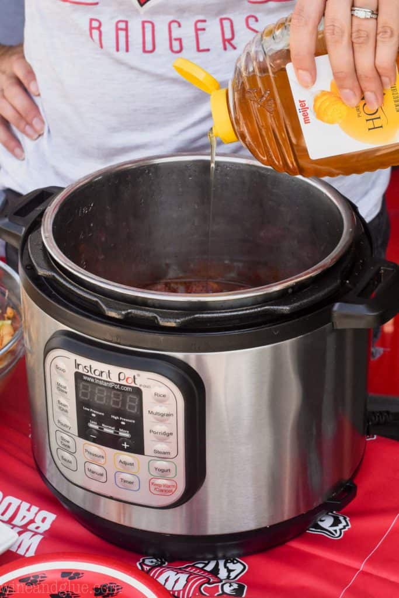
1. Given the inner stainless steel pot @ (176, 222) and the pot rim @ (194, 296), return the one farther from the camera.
The inner stainless steel pot.
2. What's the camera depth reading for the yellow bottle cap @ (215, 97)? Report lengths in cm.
88.1 centimeters.
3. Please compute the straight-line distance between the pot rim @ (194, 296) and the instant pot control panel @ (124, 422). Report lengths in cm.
10.1 centimeters.
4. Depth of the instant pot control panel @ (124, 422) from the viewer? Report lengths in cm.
83.1 centimeters.
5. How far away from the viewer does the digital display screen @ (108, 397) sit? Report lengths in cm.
82.8 centimeters.
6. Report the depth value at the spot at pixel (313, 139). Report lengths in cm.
85.3 centimeters.
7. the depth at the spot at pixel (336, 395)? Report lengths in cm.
86.6 centimeters.
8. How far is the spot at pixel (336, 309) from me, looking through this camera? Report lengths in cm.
81.7 centimeters.
